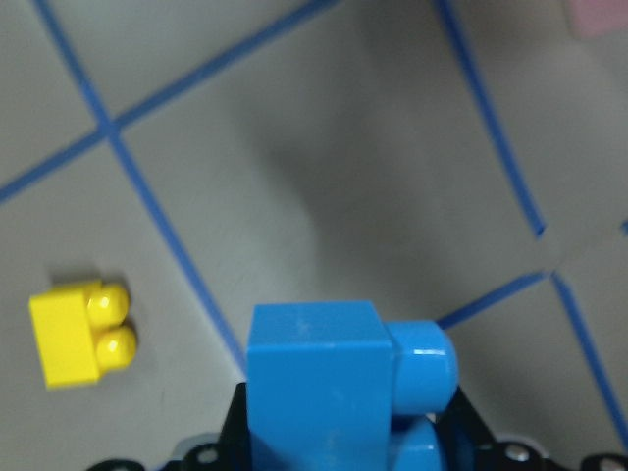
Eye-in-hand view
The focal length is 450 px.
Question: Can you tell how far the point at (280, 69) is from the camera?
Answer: 315 mm

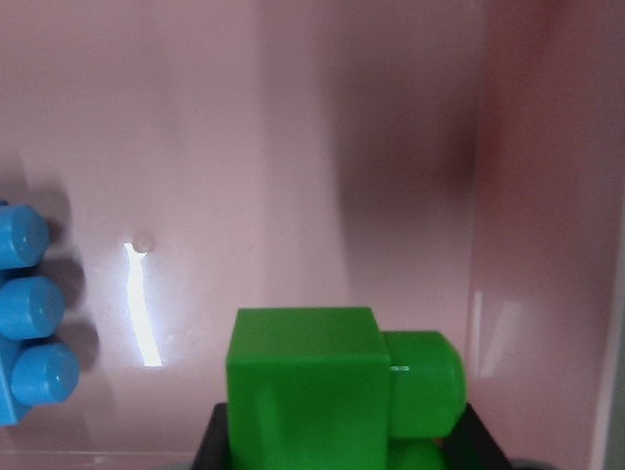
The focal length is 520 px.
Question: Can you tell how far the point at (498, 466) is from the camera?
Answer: 117 mm

